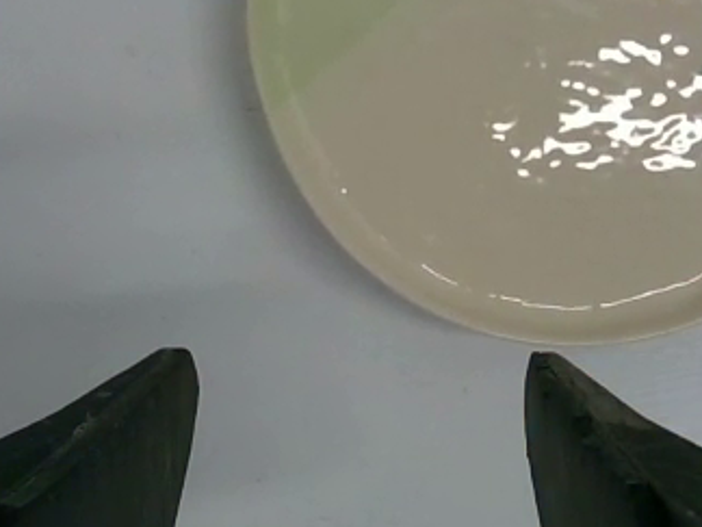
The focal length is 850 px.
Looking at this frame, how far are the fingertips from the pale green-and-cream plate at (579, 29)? About 166 millimetres.
